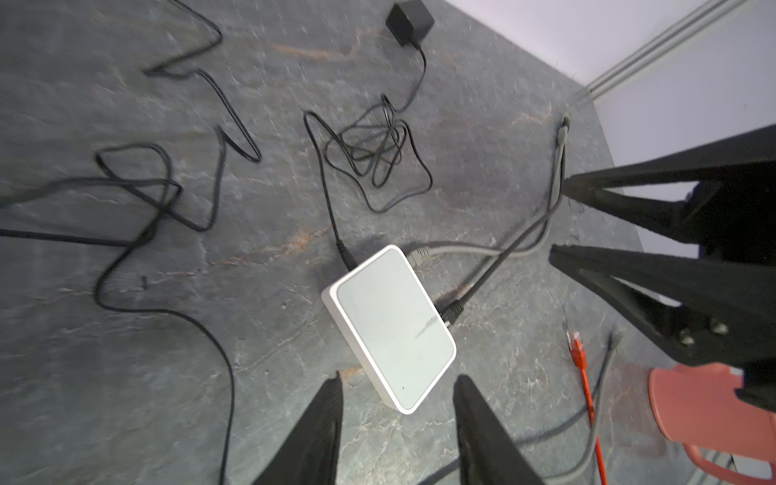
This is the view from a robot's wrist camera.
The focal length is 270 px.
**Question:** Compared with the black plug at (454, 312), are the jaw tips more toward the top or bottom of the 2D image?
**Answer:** bottom

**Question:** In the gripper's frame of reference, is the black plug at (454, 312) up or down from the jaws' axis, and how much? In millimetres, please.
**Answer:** down: 81

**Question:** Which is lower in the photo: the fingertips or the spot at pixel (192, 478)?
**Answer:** the spot at pixel (192, 478)

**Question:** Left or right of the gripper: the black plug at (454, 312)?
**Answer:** right

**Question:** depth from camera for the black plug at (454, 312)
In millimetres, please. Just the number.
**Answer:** 250

